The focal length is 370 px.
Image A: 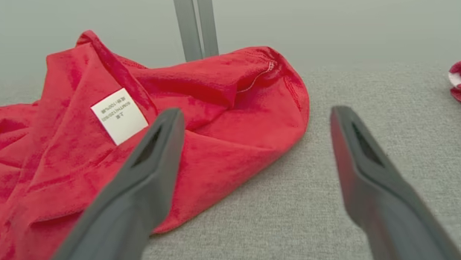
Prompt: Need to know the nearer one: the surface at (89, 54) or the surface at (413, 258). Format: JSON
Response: {"result": "surface at (413, 258)"}

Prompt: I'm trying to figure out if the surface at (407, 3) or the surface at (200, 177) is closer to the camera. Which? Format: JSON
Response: {"result": "surface at (200, 177)"}

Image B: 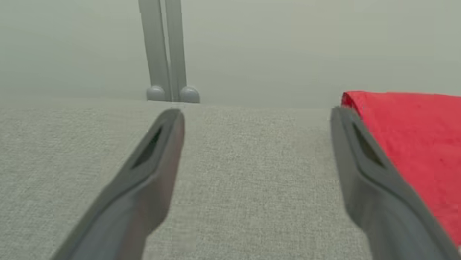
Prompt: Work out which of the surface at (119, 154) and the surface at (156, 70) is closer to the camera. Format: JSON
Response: {"result": "surface at (119, 154)"}

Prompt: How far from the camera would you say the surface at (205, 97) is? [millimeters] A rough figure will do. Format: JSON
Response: {"result_mm": 786}

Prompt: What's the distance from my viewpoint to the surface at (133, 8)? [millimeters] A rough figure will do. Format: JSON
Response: {"result_mm": 695}

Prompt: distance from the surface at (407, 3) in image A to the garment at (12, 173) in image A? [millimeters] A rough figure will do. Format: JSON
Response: {"result_mm": 706}

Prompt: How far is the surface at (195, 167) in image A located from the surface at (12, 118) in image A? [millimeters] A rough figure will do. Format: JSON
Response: {"result_mm": 227}

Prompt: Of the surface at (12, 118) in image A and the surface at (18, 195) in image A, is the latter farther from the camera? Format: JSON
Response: {"result": false}

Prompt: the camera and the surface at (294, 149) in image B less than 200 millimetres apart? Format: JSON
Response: {"result": false}

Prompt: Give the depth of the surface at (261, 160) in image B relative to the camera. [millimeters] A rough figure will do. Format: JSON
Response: {"result_mm": 346}

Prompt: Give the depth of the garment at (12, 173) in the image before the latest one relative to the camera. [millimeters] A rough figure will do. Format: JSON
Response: {"result_mm": 282}

